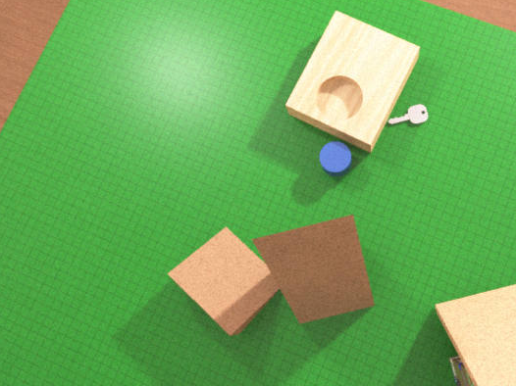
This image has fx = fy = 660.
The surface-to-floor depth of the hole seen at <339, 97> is 1.4 centimeters.
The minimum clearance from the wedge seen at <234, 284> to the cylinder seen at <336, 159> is 11.4 centimeters.
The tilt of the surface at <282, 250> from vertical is 19°.
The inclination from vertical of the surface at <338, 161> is 90°.
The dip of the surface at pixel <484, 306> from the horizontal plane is 69°.
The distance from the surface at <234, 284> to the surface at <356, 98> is 23.1 centimeters.
